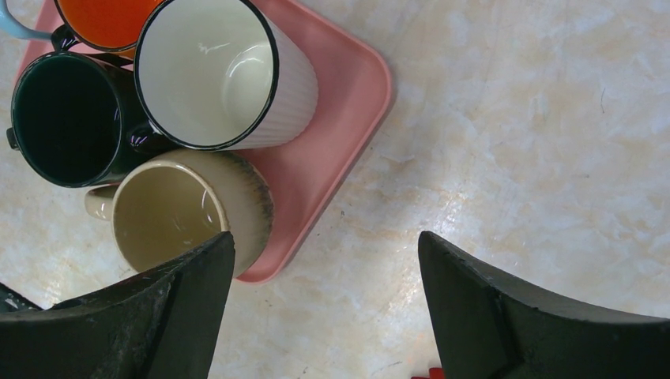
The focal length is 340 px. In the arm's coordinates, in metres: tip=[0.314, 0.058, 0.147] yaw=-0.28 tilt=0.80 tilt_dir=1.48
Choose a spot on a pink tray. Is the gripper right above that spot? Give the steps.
Pink tray: pixel (303, 167)
Going straight down, the gripper lands at: (360, 203)
Gap right in the image ~ -0.047 m
Gap up in the image ~ 0.029 m
Image right, in the arm's axes = (cos(yaw), sin(yaw)) = (cos(-0.28), sin(-0.28)) = (0.961, -0.276)
Image up, in the arm's axes = (-sin(yaw), cos(yaw)) = (0.276, 0.961)
Move = gap right * image right + gap up * image up = -0.047 * (0.961, -0.276) + 0.029 * (0.276, 0.961) = (-0.037, 0.041) m
New position = tip + move = (0.314, 0.058) + (-0.037, 0.041) = (0.277, 0.099) m
Length of the move = sqrt((-0.037)**2 + 0.041**2) = 0.055 m
Lined up (within 0.02 m)? 0.055 >= 0.02, so no
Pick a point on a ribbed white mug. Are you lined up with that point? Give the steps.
Ribbed white mug: pixel (227, 76)
Going straight down, the gripper lands at: (360, 203)
Gap right in the image ~ -0.112 m
Gap up in the image ~ 0.104 m
Image right, in the arm's axes = (cos(yaw), sin(yaw)) = (cos(-0.28), sin(-0.28)) = (0.961, -0.276)
Image up, in the arm's axes = (-sin(yaw), cos(yaw)) = (0.276, 0.961)
Move = gap right * image right + gap up * image up = -0.112 * (0.961, -0.276) + 0.104 * (0.276, 0.961) = (-0.079, 0.131) m
New position = tip + move = (0.314, 0.058) + (-0.079, 0.131) = (0.235, 0.189) m
Length of the move = sqrt((-0.079)**2 + 0.131**2) = 0.153 m
Lined up (within 0.02 m)? 0.153 >= 0.02, so no
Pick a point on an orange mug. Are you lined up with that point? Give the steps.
Orange mug: pixel (103, 25)
Going straight down, the gripper lands at: (360, 203)
Gap right in the image ~ -0.161 m
Gap up in the image ~ 0.121 m
Image right, in the arm's axes = (cos(yaw), sin(yaw)) = (cos(-0.28), sin(-0.28)) = (0.961, -0.276)
Image up, in the arm's axes = (-sin(yaw), cos(yaw)) = (0.276, 0.961)
Move = gap right * image right + gap up * image up = -0.161 * (0.961, -0.276) + 0.121 * (0.276, 0.961) = (-0.121, 0.161) m
New position = tip + move = (0.314, 0.058) + (-0.121, 0.161) = (0.193, 0.219) m
Length of the move = sqrt((-0.121)**2 + 0.161**2) = 0.201 m
Lined up (within 0.02 m)? 0.201 >= 0.02, so no
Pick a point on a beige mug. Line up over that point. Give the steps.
Beige mug: pixel (193, 195)
Going straight down, the gripper lands at: (360, 203)
Gap right in the image ~ -0.122 m
Gap up in the image ~ 0.008 m
Image right, in the arm's axes = (cos(yaw), sin(yaw)) = (cos(-0.28), sin(-0.28)) = (0.961, -0.276)
Image up, in the arm's axes = (-sin(yaw), cos(yaw)) = (0.276, 0.961)
Move = gap right * image right + gap up * image up = -0.122 * (0.961, -0.276) + 0.008 * (0.276, 0.961) = (-0.115, 0.041) m
New position = tip + move = (0.314, 0.058) + (-0.115, 0.041) = (0.199, 0.099) m
Length of the move = sqrt((-0.115)**2 + 0.041**2) = 0.122 m
Lined up before the move (within 0.02 m)? 0.122 >= 0.02, so no
